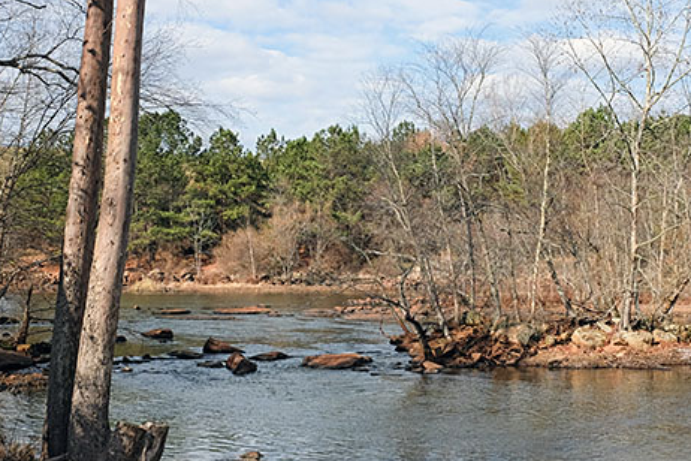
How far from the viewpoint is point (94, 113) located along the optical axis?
8.95m

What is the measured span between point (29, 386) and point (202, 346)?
7910 mm

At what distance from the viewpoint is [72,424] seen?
8332mm

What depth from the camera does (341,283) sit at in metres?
45.8

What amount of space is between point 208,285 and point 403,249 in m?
23.8

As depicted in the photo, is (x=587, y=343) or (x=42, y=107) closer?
(x=42, y=107)

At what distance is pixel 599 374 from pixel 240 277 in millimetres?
34442

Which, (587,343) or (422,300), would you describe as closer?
(587,343)

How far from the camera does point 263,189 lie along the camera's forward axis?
58505mm

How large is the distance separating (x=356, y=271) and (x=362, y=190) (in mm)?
4676

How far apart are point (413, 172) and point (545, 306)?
318 inches

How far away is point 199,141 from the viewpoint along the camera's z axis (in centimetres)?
5822

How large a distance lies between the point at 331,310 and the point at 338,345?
1135 cm

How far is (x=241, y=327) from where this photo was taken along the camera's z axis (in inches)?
1209

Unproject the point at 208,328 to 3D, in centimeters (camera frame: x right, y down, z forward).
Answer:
(-419, 300, 3016)

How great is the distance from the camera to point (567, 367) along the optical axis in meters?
22.3

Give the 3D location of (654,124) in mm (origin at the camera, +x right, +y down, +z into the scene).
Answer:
(7879, -2687, 25210)

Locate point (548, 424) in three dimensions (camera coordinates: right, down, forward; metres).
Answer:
(3.10, 2.97, 15.04)

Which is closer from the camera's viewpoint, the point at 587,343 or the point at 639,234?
the point at 587,343

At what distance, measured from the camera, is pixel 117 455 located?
8.12 meters

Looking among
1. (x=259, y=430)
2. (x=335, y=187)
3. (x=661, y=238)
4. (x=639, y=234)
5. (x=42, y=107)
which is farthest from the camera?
(x=335, y=187)

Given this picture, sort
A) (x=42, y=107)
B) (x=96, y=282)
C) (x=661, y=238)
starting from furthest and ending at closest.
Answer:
(x=661, y=238)
(x=42, y=107)
(x=96, y=282)

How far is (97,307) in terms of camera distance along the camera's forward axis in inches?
331
